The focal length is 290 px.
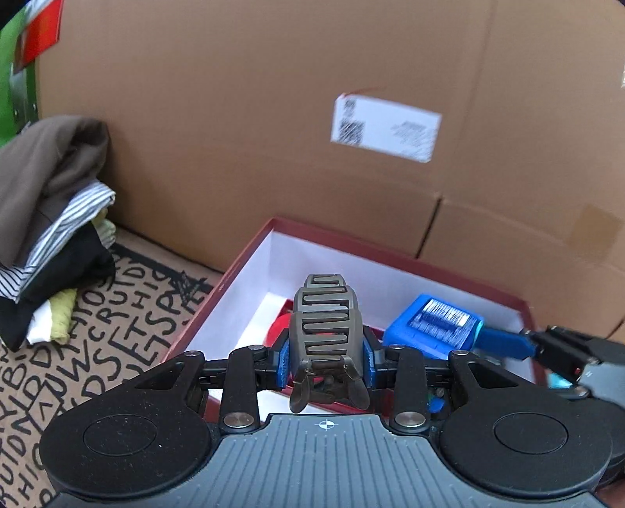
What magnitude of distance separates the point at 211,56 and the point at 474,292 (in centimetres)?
34.0

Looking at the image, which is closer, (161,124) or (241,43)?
(241,43)

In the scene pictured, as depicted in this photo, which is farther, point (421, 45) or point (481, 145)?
point (481, 145)

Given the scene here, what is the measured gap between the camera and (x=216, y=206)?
30.0 cm

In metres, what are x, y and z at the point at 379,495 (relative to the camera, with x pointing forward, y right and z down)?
(0.039, 0.010, 0.041)

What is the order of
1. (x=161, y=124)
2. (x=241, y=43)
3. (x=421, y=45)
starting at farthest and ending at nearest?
(x=161, y=124), (x=241, y=43), (x=421, y=45)

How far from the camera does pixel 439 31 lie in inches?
5.71

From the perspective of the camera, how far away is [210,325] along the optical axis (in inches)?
8.10

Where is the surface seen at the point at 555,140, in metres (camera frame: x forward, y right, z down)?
(0.164, 0.186, -0.101)

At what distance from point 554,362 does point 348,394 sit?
141mm

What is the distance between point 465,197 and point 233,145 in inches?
8.37

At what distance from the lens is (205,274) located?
359 mm

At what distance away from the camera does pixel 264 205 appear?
0.283 meters

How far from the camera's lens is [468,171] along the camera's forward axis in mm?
207

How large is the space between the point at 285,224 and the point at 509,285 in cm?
24.0

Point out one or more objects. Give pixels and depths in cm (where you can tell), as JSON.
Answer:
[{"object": "red box", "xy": [250, 254], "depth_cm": 25.3}, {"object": "red tape roll", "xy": [276, 330]}, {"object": "big cardboard wall", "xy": [274, 137], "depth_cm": 23.5}, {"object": "lettered mat", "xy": [98, 321], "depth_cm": 26.6}]

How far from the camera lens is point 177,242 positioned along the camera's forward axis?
35.8 centimetres

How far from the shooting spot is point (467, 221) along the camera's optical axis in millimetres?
234
